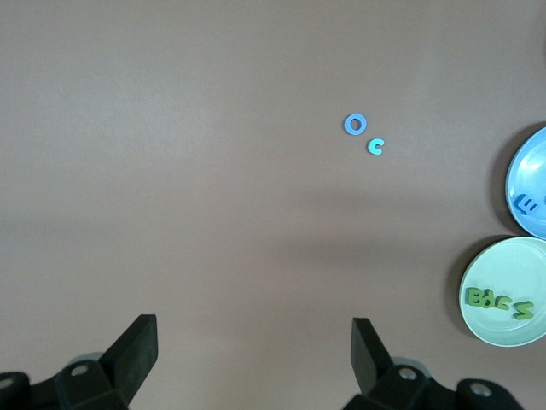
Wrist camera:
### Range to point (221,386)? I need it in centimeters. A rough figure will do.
About 59 centimeters

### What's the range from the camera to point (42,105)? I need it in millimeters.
About 493 millimeters

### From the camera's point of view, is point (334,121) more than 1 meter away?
No

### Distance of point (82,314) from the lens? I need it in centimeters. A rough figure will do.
About 55 centimeters

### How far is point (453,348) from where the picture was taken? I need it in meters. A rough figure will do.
About 0.60 meters

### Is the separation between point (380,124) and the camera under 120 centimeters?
Yes

